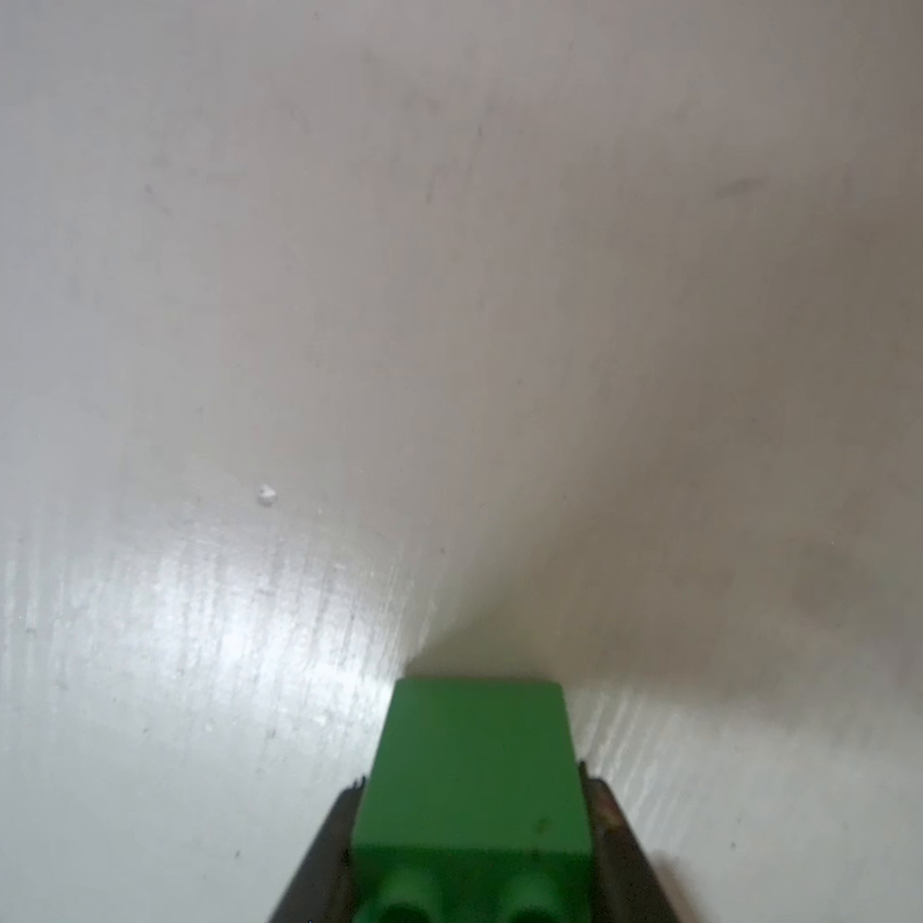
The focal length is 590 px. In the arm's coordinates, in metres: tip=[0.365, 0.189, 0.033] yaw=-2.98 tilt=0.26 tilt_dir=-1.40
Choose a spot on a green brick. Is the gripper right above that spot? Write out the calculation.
Green brick: at (472, 842)
Spot straight below the gripper: (457, 826)
Error right in the picture ≈ 0.002 m
Error up in the picture ≈ 0.011 m, after correcting for the viewing angle (in raw pixels, the point is below the landing spot)
Picture right, in the arm's axes = (cos(yaw), sin(yaw)) = (cos(-2.98), sin(-2.98)) = (-0.987, -0.161)
Picture up, in the arm's axes = (-sin(yaw), cos(yaw)) = (0.161, -0.987)
Move = error right · picture right + error up · picture up = 0.002 · (-0.987, -0.161) + 0.011 · (0.161, -0.987) = (0.000, -0.011) m
New position = tip + move = (0.365, 0.189) + (0.000, -0.011) = (0.365, 0.178) m
Distance to move = √(0.000² + (-0.011)²) = 0.011 m
Lined up (within 0.02 m)? 0.011 < 0.02, so yes
